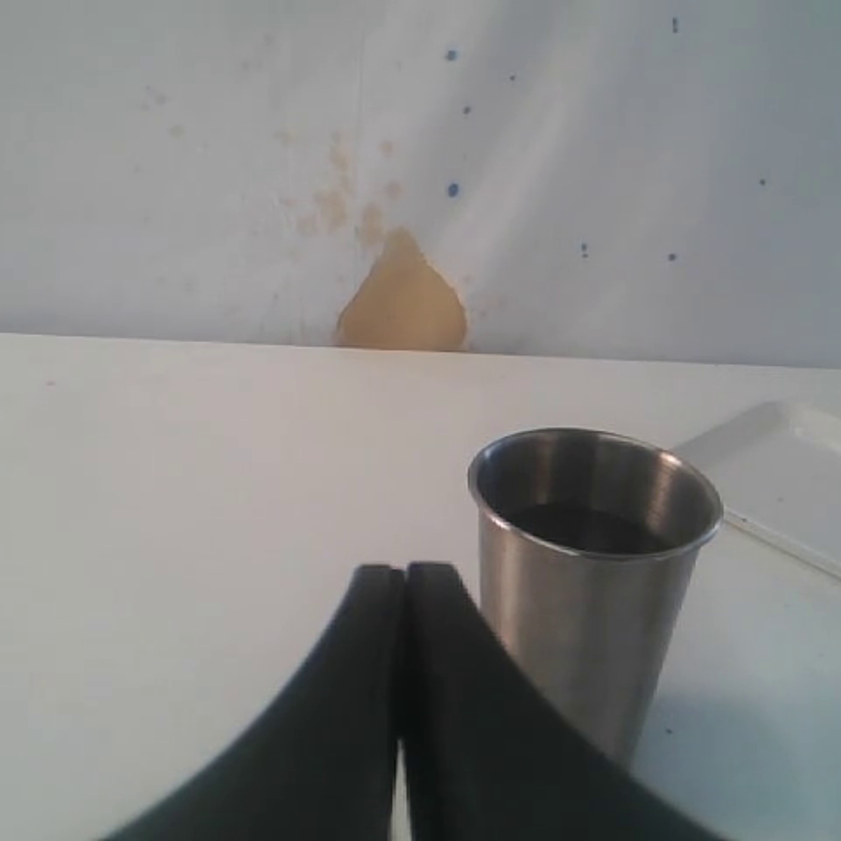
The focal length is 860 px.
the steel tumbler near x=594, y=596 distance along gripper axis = 13.9 cm.
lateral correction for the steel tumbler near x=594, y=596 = Right 6.5 cm.
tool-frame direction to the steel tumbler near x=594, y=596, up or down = Down.
